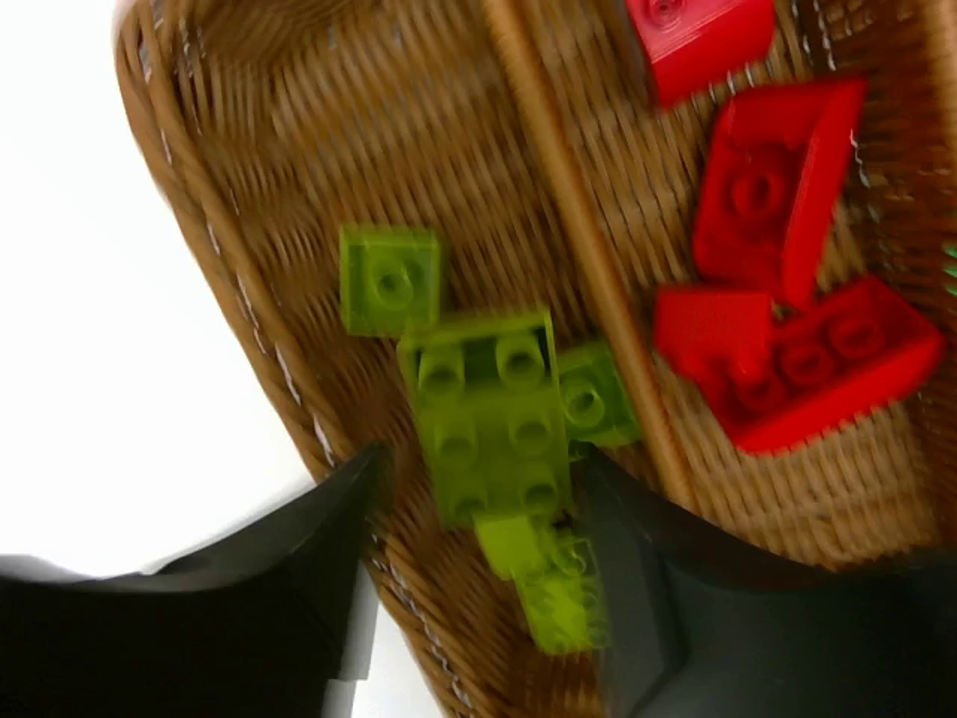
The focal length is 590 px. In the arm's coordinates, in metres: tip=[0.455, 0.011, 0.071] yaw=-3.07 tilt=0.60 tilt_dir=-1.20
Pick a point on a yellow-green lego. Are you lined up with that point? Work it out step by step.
Yellow-green lego: pixel (480, 374)
Going straight down, the gripper lands at: (478, 451)
Error right in the picture ≈ 0.003 m
Error up in the picture ≈ 0.024 m
Picture right, in the arm's axes = (cos(yaw), sin(yaw)) = (cos(-3.07), sin(-3.07)) = (-0.997, -0.072)
Picture up, in the arm's axes = (-sin(yaw), cos(yaw)) = (0.072, -0.997)
Move = error right × picture right + error up × picture up = 0.003 × (-0.997, -0.072) + 0.024 × (0.072, -0.997) = (-0.001, -0.024) m
Goal = tip + move = (0.455, 0.011) + (-0.001, -0.024) = (0.454, -0.013) m
Length of the move = √((-0.001)² + (-0.024)²) = 0.024 m
Lined up (within 0.02 m)? 0.024 ≥ 0.02, so no
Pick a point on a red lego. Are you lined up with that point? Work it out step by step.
Red lego: pixel (779, 157)
Going straight down, the gripper lands at: (478, 451)
Error right in the picture ≈ 0.076 m
Error up in the picture ≈ 0.073 m
Picture right, in the arm's axes = (cos(yaw), sin(yaw)) = (cos(-3.07), sin(-3.07)) = (-0.997, -0.072)
Picture up, in the arm's axes = (-sin(yaw), cos(yaw)) = (0.072, -0.997)
Move = error right × picture right + error up × picture up = 0.076 × (-0.997, -0.072) + 0.073 × (0.072, -0.997) = (-0.071, -0.078) m
Goal = tip + move = (0.455, 0.011) + (-0.071, -0.078) = (0.384, -0.067) m
Length of the move = √((-0.071)² + (-0.078)²) = 0.105 m
Lined up (within 0.02 m)? 0.105 ≥ 0.02, so no
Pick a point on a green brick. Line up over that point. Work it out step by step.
Green brick: pixel (391, 265)
Going straight down, the gripper lands at: (478, 451)
Error right in the picture ≈ -0.038 m
Error up in the picture ≈ 0.041 m
Picture right, in the arm's axes = (cos(yaw), sin(yaw)) = (cos(-3.07), sin(-3.07)) = (-0.997, -0.072)
Picture up, in the arm's axes = (-sin(yaw), cos(yaw)) = (0.072, -0.997)
Move = error right × picture right + error up × picture up = -0.038 × (-0.997, -0.072) + 0.041 × (0.072, -0.997) = (0.041, -0.038) m
Goal = tip + move = (0.455, 0.011) + (0.041, -0.038) = (0.496, -0.027) m
Length of the move = √(0.041² + (-0.038)²) = 0.056 m
Lined up before moving (within 0.02 m)? 0.056 ≥ 0.02, so no
